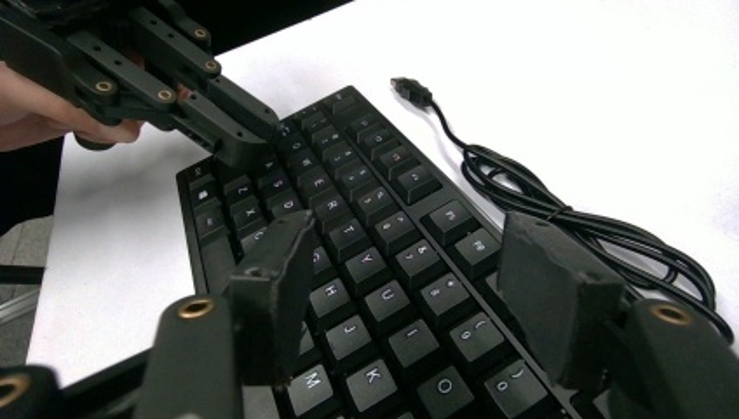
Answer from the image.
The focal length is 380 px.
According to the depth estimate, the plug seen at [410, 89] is 25 cm from the camera.
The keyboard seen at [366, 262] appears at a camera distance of 16 cm.
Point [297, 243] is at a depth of 8 cm.
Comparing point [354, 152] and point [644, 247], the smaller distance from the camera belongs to point [644, 247].
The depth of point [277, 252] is 8 cm.
